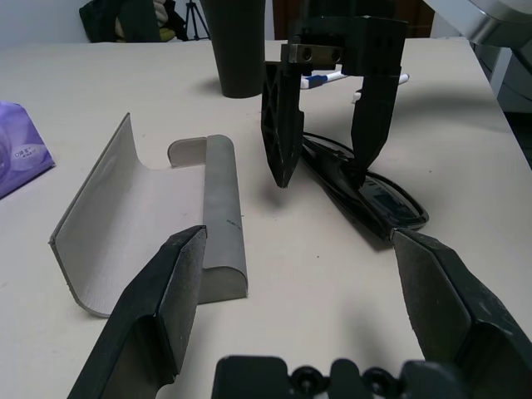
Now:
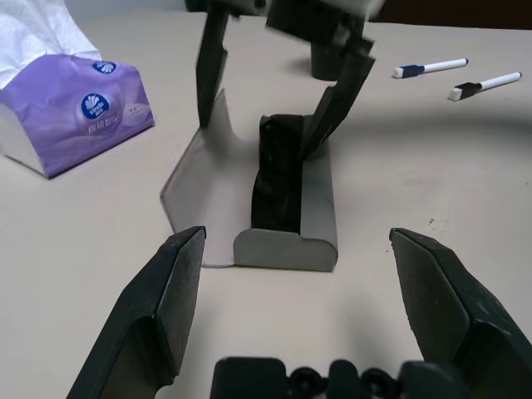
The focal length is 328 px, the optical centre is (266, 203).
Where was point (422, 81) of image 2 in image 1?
[328, 89]
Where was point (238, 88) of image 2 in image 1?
[147, 115]
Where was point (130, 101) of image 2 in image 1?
[19, 143]
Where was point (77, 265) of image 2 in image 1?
out of view
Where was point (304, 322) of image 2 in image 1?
hidden
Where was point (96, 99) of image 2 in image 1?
out of view
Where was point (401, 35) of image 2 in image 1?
hidden
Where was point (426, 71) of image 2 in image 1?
[328, 80]
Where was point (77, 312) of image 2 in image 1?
out of view
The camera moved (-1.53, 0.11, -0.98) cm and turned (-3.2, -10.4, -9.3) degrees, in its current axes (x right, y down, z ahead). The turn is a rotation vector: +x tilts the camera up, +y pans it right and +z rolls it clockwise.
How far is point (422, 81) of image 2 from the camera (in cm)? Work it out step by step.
Match in image 1: (328, 89)
Lens distortion: small
Without the rotation = (328, 89) rotated by (3.2, 10.4, 9.3) degrees = (416, 78)
Parallax in x = 416 - 422 = -6 px, too small to triangulate
Depth by eye ≈ 40.1 cm
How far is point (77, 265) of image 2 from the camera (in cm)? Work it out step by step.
Match in image 1: out of view, so can't triangulate
Depth by eye ≈ 19.8 cm
